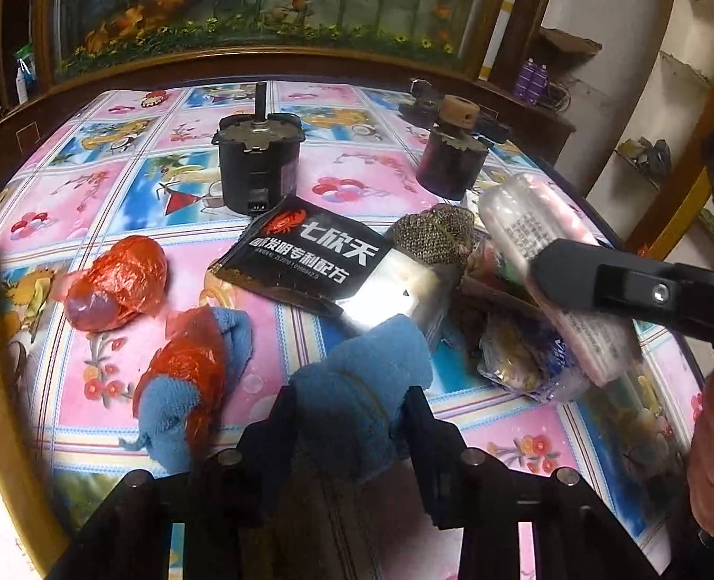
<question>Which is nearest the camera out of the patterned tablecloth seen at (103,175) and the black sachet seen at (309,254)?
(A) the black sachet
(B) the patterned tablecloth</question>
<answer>A</answer>
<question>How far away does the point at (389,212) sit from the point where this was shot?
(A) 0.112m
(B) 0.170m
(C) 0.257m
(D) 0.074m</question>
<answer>C</answer>
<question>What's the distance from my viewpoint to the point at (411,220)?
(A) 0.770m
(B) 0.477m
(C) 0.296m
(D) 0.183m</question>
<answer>D</answer>
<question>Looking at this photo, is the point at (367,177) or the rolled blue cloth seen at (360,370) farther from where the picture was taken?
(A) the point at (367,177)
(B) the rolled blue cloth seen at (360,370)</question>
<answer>A</answer>
